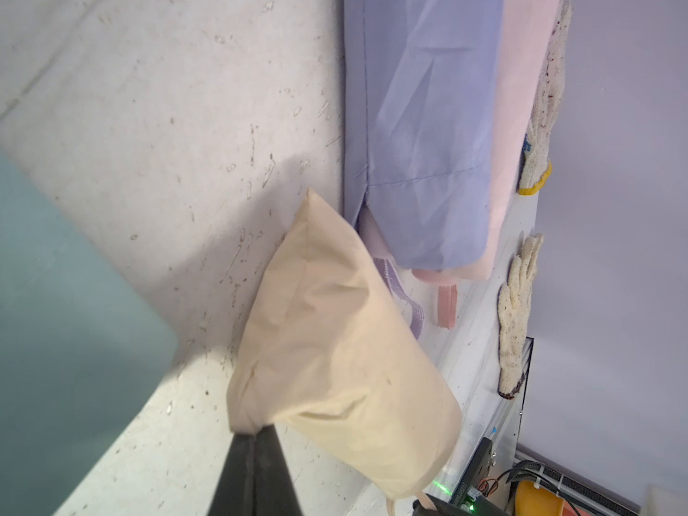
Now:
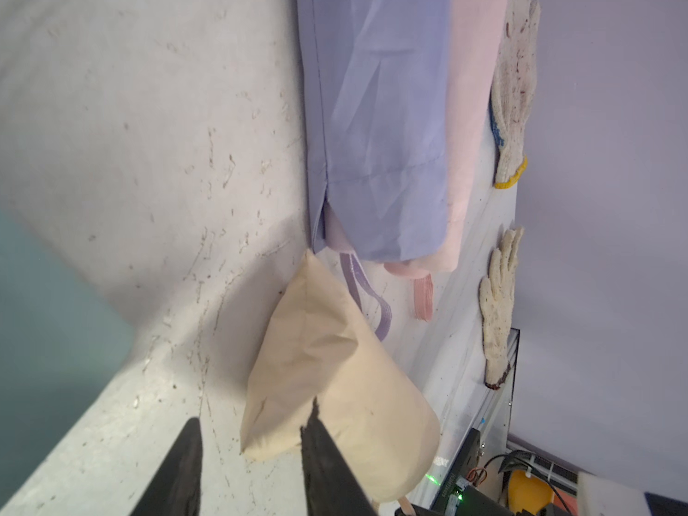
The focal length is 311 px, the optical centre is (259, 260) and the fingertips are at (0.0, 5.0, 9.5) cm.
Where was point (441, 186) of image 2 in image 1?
[485, 192]
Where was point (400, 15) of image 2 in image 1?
[456, 12]
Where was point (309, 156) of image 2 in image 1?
[347, 157]
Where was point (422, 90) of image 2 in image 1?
[475, 90]
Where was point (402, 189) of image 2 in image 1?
[448, 194]
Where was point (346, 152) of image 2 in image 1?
[390, 154]
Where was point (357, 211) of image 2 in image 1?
[398, 216]
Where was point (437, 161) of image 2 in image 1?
[484, 165]
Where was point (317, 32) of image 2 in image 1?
[366, 26]
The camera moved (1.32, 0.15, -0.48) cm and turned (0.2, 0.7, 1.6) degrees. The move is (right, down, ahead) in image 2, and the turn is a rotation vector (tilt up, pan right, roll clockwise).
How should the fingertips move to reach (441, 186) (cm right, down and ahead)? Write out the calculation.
In image 1: (485, 192)
Lens distortion: small
With the camera's turn undone = (485, 192) rotated by (-0.2, -0.7, -1.6) degrees = (477, 188)
Parallax in x = 477 - 441 = 36 px
Pixels from centre = 477 - 259 = 218 px
Depth = (focal length * move right - pixels from centre * move ahead) / parallax = (311 * 1.32 - 218 * (-0.48)) / 36 = (410.52 - (-104.64)) / 36 = 515.16 / 36 = 14.3 cm
Right of the camera ~ 8.4 cm
Down from the camera ~ -3.2 cm
From the fingertips = (right, down, depth) - fingertips = (8.4, -3.2, 14.3) - (0.0, 5.0, 9.5) = (8.4, -8.2, 4.8) cm
Would the fingertips close on that exact spot? no
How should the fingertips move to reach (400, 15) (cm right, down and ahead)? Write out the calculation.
In image 1: (456, 12)
Lens distortion: small
With the camera's turn undone = (456, 12) rotated by (-0.2, -0.7, -1.6) degrees = (443, 10)
Parallax in x = 443 - 400 = 43 px
Pixels from centre = 443 - 259 = 184 px
Depth = (focal length * move right - pixels from centre * move ahead) / parallax = (311 * 1.32 - 184 * (-0.48)) / 43 = (410.52 - (-88.32)) / 43 = 498.84 / 43 = 11.6 cm
Right of the camera ~ 5.3 cm
Down from the camera ~ -8.6 cm
From the fingertips = (right, down, depth) - fingertips = (5.3, -8.6, 11.6) - (0.0, 5.0, 9.5) = (5.3, -13.6, 2.1) cm
Would the fingertips close on that exact spot? no
